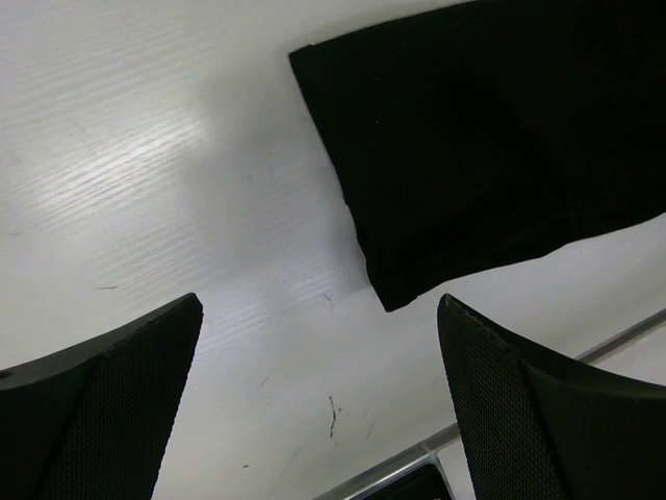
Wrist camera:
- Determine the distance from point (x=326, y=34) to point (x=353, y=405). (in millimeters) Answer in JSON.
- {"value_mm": 270}
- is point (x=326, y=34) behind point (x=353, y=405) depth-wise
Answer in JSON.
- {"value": false}
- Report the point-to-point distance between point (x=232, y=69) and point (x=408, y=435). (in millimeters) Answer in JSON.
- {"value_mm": 317}
